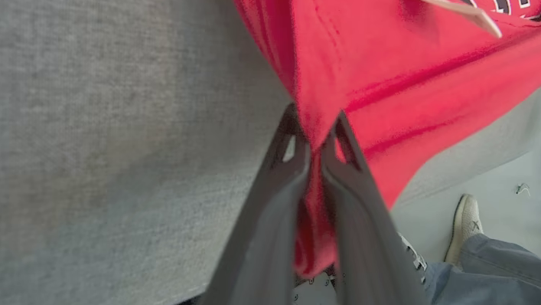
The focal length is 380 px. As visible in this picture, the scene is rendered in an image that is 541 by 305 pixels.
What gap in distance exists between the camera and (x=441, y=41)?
171 millimetres

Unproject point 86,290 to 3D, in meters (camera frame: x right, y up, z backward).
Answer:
(-0.050, -0.037, -0.112)

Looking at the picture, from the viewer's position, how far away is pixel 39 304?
10.4 centimetres

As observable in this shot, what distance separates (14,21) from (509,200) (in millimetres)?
1662

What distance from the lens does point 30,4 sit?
7.9 centimetres

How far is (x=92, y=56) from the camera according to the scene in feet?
0.296

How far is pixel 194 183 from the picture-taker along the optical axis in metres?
0.123

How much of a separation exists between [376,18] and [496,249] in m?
1.011

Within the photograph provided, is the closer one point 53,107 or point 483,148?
point 53,107

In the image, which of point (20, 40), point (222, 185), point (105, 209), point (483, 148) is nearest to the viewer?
point (20, 40)

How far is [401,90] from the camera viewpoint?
0.504 ft

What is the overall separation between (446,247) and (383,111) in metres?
1.034

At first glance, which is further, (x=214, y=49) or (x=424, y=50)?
(x=424, y=50)

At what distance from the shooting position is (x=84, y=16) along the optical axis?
86 millimetres

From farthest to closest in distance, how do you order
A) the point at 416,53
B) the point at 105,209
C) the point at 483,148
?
the point at 483,148 → the point at 416,53 → the point at 105,209

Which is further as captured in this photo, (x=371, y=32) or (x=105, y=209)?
(x=371, y=32)

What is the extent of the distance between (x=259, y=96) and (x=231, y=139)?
1.7cm

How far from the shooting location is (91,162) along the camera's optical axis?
9.9cm

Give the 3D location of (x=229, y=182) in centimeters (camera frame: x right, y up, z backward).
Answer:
(-1.4, -1.0, -13.2)

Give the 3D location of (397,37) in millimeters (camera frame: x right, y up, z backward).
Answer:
(55, 49, -152)

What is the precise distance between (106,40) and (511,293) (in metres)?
0.826

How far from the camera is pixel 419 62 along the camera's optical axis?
162 millimetres
